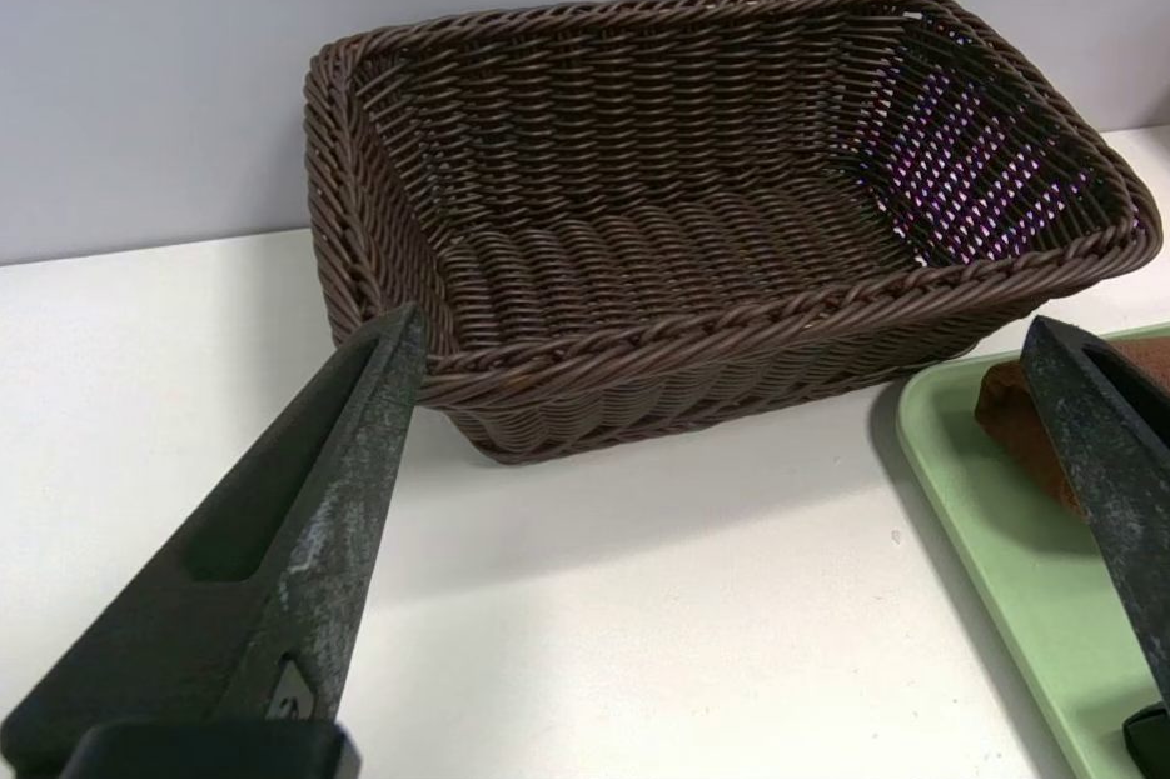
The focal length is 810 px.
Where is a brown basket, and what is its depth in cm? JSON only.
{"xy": [712, 201], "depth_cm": 42.1}
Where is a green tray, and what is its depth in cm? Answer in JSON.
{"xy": [1029, 554], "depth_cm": 30.8}
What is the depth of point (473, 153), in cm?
37.5
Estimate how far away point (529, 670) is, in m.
0.274
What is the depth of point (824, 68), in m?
0.403
